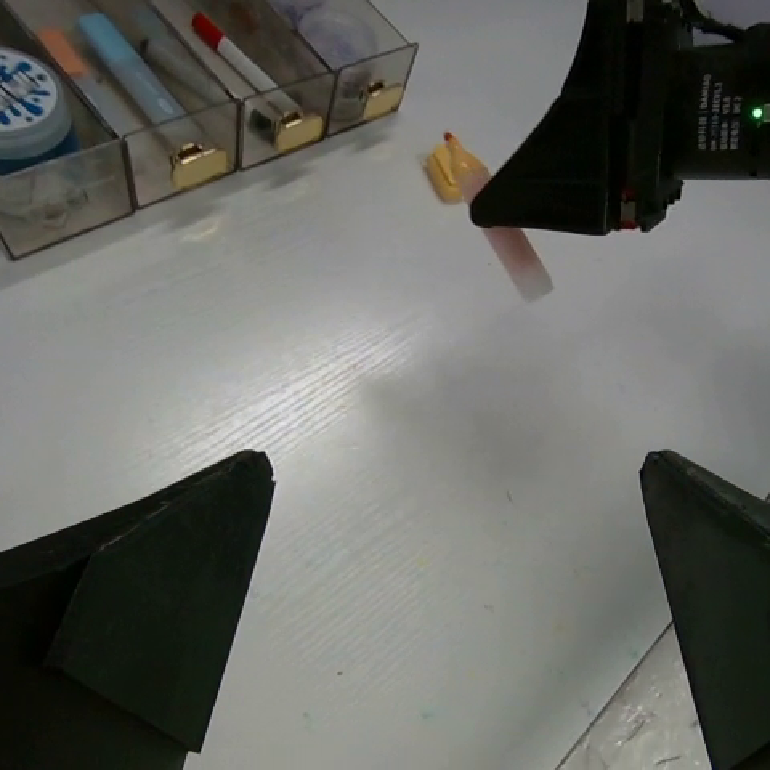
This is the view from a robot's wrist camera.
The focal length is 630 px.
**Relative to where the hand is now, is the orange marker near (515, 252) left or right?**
right

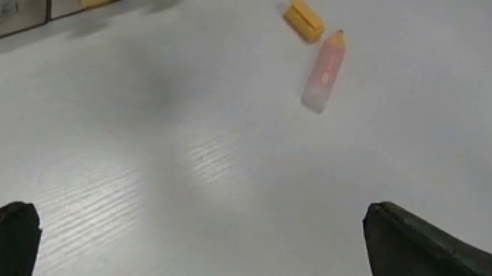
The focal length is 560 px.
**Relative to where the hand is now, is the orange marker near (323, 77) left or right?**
right

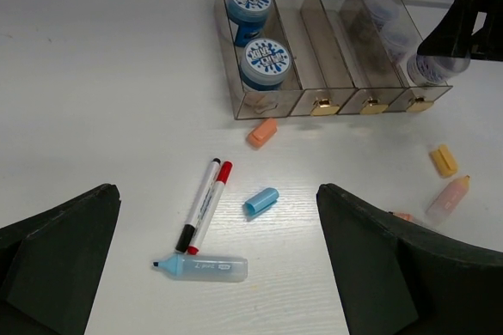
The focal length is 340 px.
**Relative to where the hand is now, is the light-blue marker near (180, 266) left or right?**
left

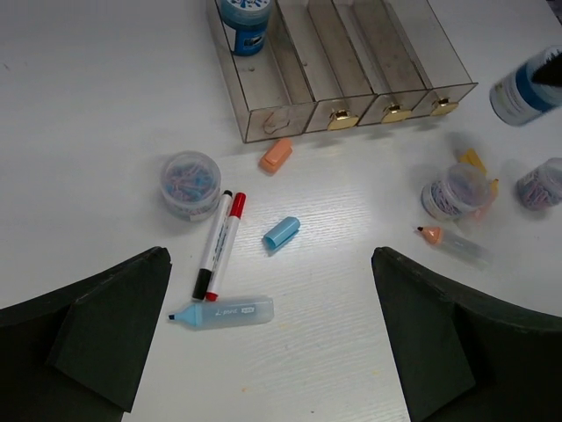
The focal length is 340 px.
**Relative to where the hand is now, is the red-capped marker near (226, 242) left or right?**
left

